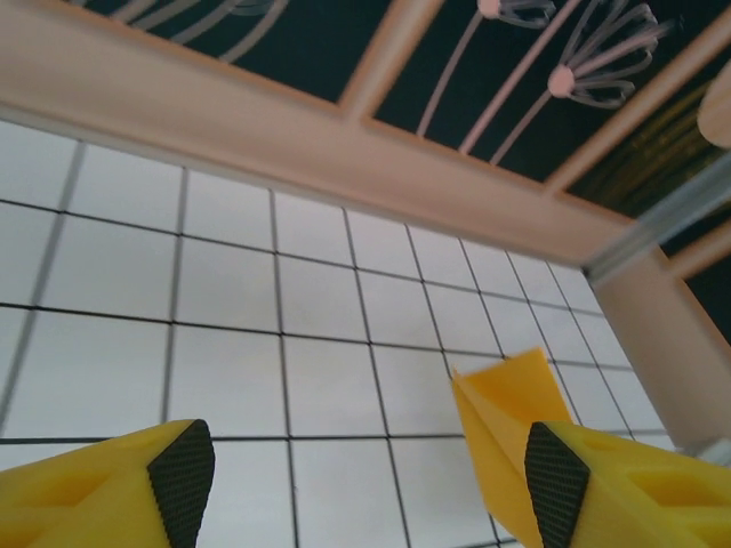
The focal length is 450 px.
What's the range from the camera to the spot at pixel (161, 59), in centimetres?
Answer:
About 44.0 cm
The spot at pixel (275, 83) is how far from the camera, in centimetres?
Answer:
About 48.2 cm
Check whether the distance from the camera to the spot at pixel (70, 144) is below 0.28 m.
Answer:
No
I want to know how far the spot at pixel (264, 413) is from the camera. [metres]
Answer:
About 0.382 m
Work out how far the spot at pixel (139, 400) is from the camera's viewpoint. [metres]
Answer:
About 0.341 m
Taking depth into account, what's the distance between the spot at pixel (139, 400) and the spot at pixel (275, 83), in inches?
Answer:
About 13.4 in
